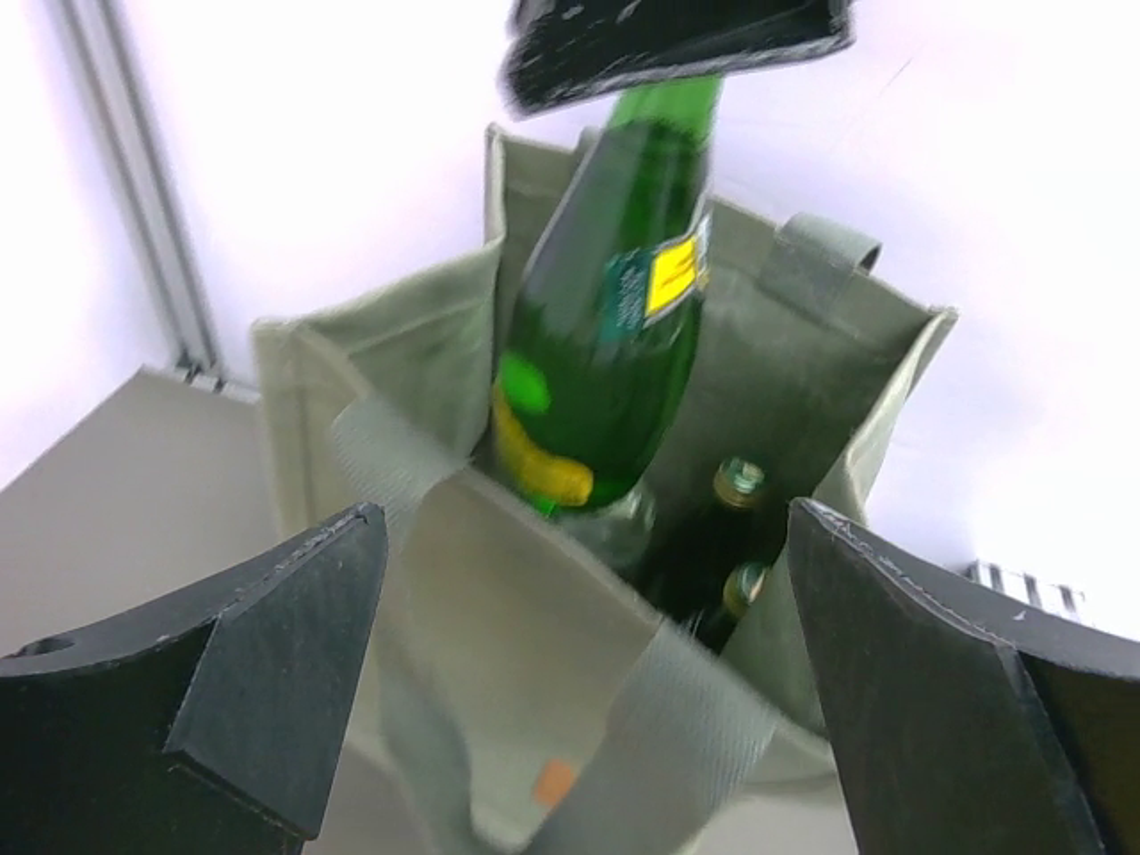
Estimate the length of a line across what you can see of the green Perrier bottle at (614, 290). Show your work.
Physical size: about 5.8 cm
Endpoints: (525, 267), (701, 314)
Size in the image = sqrt((701 - 525)^2 + (314 - 267)^2) = 182 px
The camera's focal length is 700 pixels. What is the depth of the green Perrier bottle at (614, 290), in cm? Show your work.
Distance = focal length * physical size / size in the image = 700 * 5.8 / 182 = 22.3 cm
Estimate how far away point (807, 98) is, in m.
0.379
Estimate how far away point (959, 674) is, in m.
0.080
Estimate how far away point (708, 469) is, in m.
0.423
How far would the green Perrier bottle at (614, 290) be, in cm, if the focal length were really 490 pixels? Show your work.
Distance = focal length * physical size / size in the image = 490 * 5.8 / 182 = 15.6 cm
